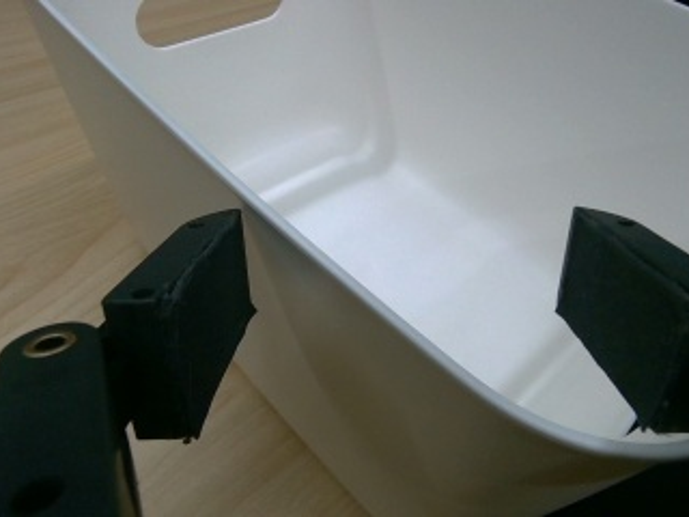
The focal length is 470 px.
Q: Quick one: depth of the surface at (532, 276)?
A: 26.3 cm
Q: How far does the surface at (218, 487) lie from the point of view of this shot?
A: 19.5 cm
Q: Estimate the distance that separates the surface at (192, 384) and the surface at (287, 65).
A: 24.5 cm
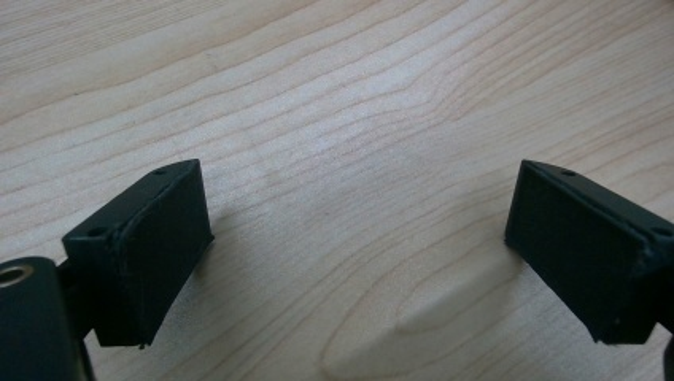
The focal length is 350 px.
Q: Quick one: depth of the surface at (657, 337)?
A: 8.8 cm
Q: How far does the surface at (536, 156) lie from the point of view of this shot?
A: 11.4 cm
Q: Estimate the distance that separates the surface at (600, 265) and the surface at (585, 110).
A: 8.1 cm
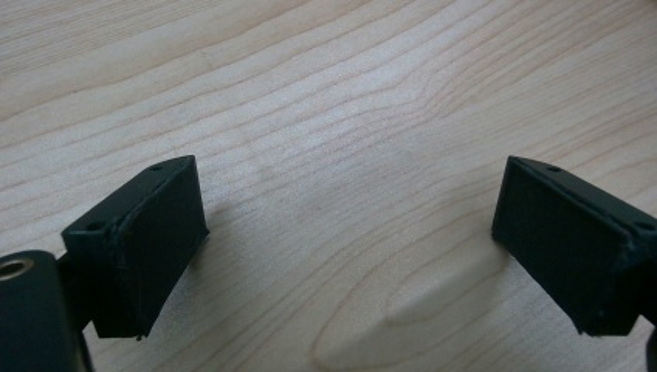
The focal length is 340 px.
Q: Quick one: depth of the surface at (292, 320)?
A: 9.3 cm
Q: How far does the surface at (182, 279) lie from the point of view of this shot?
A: 9.7 cm
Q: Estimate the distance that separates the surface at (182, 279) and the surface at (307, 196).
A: 4.4 cm
